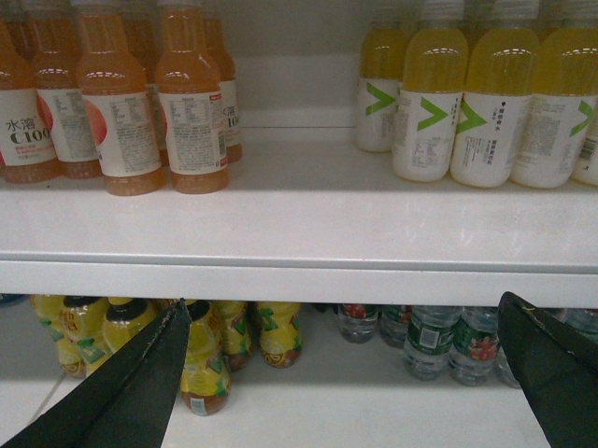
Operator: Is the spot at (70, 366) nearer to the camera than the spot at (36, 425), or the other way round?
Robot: The spot at (36, 425).
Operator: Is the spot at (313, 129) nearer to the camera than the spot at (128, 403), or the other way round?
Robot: The spot at (128, 403).
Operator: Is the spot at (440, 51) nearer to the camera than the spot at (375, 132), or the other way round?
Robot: The spot at (440, 51).
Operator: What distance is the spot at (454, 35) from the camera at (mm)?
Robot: 378 mm.
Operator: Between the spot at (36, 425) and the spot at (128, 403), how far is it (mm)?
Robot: 14 mm.
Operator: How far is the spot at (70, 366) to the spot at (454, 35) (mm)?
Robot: 657 mm.
